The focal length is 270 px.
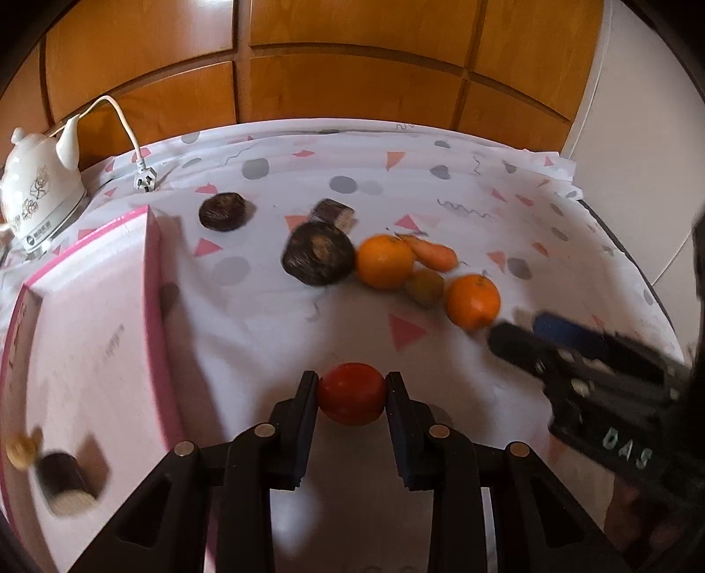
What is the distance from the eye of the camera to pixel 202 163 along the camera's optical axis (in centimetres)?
29.2

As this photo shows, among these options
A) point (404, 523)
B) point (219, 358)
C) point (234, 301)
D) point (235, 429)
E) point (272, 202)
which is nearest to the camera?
point (404, 523)

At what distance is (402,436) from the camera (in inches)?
3.19

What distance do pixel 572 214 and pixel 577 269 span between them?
0.702 ft

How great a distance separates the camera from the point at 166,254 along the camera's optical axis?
182 millimetres

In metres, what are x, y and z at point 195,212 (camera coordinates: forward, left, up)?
(0.224, 0.152, 0.093)

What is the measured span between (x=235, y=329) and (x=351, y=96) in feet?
1.350

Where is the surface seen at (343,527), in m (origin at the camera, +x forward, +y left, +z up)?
(0.095, 0.003, -0.103)

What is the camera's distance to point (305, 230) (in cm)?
17.8

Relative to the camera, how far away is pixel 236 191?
25.1 cm

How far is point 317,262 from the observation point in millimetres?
173

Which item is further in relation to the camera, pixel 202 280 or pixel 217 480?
pixel 202 280

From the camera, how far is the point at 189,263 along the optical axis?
183mm

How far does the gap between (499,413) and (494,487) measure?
9.0 cm

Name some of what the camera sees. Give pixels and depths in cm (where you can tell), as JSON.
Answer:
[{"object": "small brownish fruit", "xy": [424, 287], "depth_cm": 17.5}, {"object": "red tomato", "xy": [351, 396], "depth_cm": 10.3}, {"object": "dark cylinder", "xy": [66, 482]}, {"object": "white kettle", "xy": [37, 194]}, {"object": "pink box", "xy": [152, 273], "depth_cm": 14.6}, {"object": "carrot", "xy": [434, 253], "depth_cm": 19.5}]

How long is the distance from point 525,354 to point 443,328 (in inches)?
2.83

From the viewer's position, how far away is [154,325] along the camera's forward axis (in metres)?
0.126

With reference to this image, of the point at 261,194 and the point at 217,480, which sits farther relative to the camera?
the point at 261,194
